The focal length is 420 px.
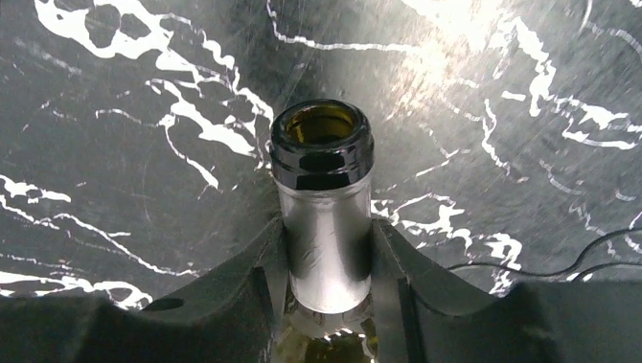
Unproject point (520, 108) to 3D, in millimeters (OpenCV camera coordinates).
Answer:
(91, -33, 185)

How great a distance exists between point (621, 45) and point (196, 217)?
209 millimetres

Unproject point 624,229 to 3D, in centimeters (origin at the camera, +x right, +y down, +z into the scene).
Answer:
(18.4, 2.9, 24.4)

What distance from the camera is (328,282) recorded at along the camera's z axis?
13.4cm

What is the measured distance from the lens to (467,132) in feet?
0.627

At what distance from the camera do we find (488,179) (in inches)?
8.28

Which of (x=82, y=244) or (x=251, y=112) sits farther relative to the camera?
(x=82, y=244)

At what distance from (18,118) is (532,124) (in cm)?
22.3

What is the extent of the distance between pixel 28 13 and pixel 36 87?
2.9 cm

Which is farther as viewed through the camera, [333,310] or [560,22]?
[560,22]

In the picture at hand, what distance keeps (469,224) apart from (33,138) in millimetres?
215

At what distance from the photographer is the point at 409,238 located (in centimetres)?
23.3

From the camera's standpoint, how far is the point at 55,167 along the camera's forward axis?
186mm

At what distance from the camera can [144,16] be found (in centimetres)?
14.9

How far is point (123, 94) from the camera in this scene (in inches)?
6.57

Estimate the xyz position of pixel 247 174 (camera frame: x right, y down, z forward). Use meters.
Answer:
(-0.034, -0.003, 0.197)

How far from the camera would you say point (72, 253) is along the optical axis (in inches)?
8.64

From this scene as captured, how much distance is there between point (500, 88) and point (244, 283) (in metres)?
0.146

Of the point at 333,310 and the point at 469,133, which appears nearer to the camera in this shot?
the point at 333,310

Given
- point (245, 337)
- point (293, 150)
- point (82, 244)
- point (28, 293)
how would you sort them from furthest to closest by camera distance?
point (28, 293) > point (82, 244) > point (293, 150) > point (245, 337)

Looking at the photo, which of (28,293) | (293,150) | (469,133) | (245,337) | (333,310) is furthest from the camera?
(28,293)

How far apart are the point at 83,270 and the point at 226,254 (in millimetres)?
77

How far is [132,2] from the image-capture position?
0.478 ft
